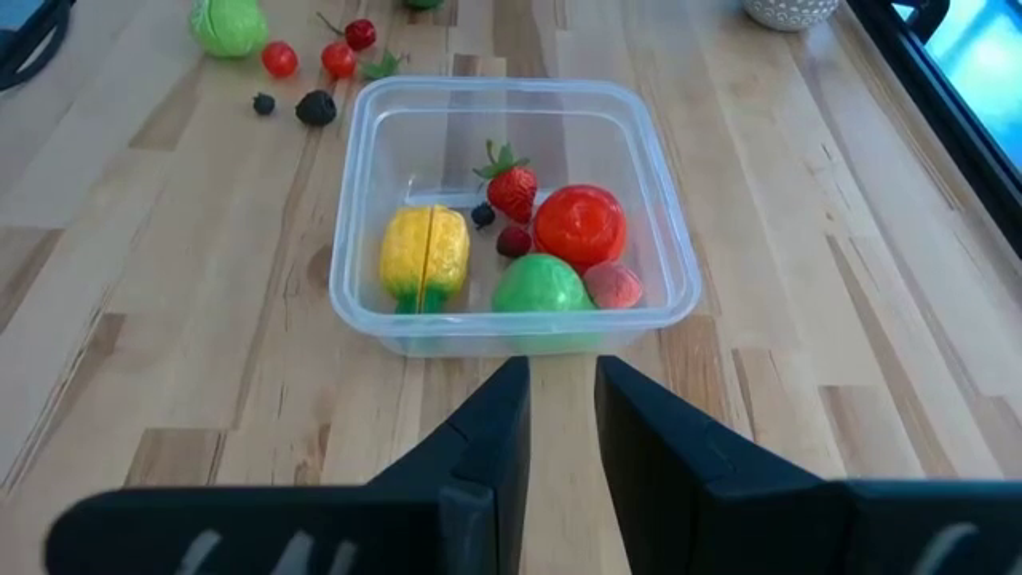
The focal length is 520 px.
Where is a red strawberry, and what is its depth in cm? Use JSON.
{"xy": [513, 186], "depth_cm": 30.8}
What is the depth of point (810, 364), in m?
0.298
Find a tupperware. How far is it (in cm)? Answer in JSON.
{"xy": [572, 122], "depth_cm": 32.1}
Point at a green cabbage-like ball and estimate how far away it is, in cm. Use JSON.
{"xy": [246, 37], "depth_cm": 37.1}
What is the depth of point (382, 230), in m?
0.301
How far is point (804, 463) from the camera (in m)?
0.266
